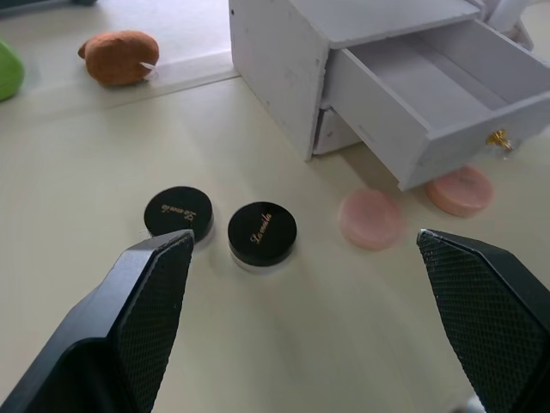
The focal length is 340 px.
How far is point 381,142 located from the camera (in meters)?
0.246

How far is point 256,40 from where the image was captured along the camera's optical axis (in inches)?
13.42

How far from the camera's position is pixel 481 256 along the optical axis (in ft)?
0.247

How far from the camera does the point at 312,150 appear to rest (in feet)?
1.068

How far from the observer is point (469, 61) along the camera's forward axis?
0.994 feet

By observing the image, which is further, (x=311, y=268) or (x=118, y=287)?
(x=311, y=268)

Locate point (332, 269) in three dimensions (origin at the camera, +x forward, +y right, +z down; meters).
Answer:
(0.264, 0.045, 0.050)

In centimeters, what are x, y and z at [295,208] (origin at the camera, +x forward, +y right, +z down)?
(29.8, 1.8, 0.3)

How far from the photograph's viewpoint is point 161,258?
0.077 meters

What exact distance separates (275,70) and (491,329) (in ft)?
0.993

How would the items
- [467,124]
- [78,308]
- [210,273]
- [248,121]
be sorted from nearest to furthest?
[78,308], [467,124], [210,273], [248,121]

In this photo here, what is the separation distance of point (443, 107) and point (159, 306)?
11.21 inches

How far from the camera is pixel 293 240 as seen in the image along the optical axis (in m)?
0.260

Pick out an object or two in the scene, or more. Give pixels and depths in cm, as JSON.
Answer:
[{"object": "gold knob", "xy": [496, 138], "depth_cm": 23.9}, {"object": "makeup sponges", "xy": [372, 219], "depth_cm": 28.8}]

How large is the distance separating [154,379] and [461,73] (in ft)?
1.141

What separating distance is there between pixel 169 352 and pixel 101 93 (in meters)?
0.399

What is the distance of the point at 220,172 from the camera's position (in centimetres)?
32.3

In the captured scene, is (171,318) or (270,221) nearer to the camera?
(171,318)
